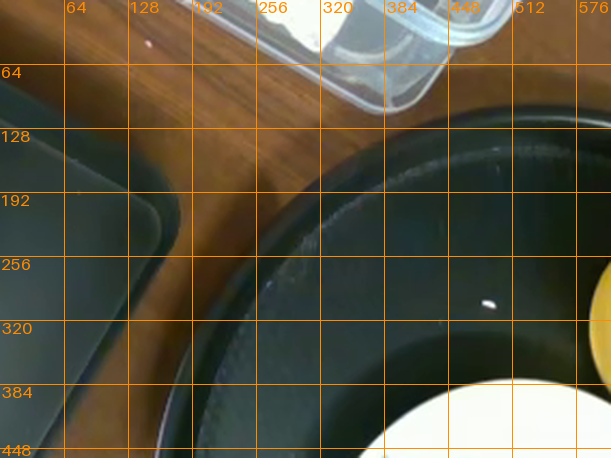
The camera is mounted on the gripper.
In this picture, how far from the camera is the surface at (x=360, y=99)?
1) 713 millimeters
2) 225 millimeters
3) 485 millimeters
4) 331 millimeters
4)
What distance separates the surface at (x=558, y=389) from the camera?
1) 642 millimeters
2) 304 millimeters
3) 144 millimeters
2)
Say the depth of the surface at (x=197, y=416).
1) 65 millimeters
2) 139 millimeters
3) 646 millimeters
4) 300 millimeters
4)
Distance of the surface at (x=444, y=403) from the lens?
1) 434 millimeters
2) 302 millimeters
2)
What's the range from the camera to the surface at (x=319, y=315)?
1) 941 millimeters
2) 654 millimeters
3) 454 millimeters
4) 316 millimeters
4)
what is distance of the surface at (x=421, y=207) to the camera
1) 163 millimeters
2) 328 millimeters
2)
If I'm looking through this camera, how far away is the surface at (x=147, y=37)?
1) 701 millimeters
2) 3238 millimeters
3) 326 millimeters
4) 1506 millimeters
3)
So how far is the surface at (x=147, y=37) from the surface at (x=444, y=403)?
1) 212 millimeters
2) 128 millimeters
1)
